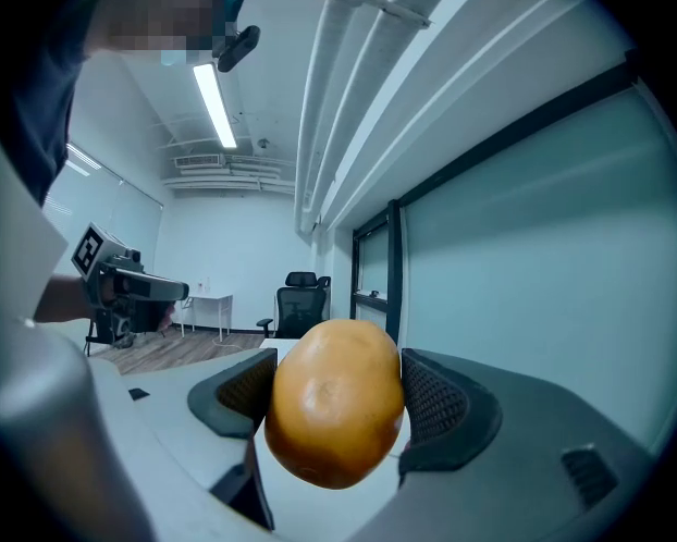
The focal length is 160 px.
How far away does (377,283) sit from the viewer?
5.709 feet

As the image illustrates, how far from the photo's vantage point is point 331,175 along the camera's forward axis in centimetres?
131.2

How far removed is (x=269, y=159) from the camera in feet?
8.40

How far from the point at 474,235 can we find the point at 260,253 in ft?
10.46

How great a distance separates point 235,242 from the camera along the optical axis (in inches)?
112.82

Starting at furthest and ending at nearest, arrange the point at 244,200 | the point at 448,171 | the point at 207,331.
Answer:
the point at 244,200, the point at 207,331, the point at 448,171

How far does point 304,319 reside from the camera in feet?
5.56

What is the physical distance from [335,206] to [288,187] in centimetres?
144.1

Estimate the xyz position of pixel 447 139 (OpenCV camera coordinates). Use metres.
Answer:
(0.526, -0.635, 0.576)

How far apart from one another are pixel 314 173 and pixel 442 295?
3059 millimetres

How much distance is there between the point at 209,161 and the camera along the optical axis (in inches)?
81.11

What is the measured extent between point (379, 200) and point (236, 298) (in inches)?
115.96

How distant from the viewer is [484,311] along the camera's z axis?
62.3 centimetres

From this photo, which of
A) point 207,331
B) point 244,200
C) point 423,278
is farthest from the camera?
point 244,200

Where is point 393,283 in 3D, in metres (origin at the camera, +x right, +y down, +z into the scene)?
(0.442, 0.101, 1.282)

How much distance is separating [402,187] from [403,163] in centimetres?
28.6

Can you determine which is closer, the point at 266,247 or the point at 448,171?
the point at 448,171

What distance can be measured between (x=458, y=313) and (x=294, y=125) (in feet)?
9.78

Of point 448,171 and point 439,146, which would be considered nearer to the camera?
point 439,146

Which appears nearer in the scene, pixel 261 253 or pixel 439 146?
pixel 439 146

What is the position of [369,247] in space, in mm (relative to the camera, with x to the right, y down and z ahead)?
(374, -283, 1951)

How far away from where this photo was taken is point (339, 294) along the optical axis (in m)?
2.17

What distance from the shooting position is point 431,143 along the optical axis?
62.4cm
